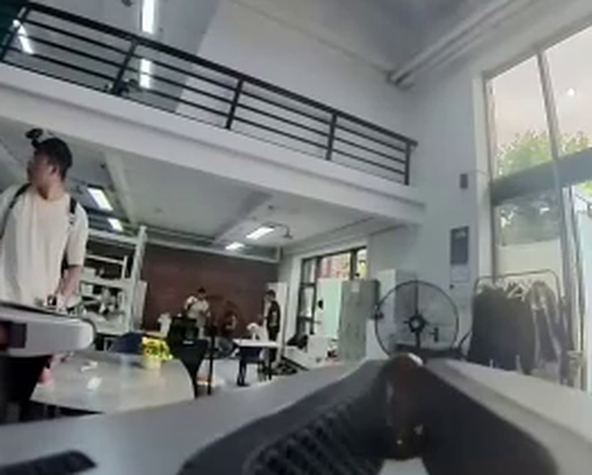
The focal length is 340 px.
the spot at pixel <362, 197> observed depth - 4.30 m
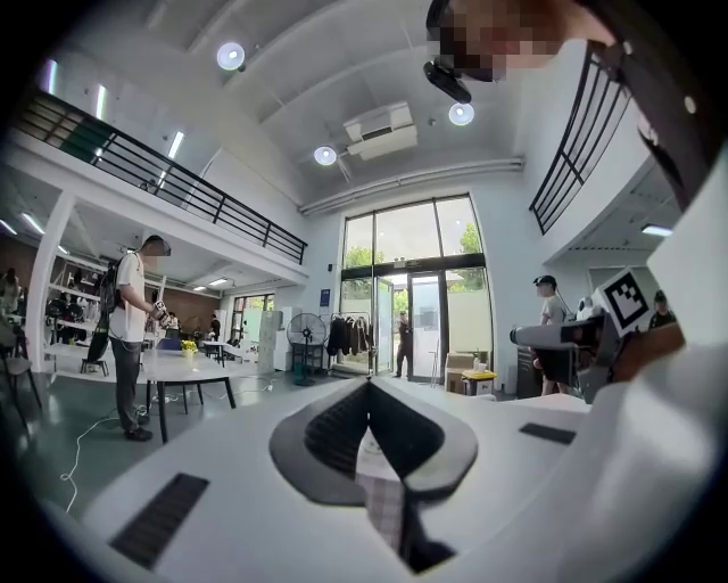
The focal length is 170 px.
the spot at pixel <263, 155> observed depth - 3.56 m
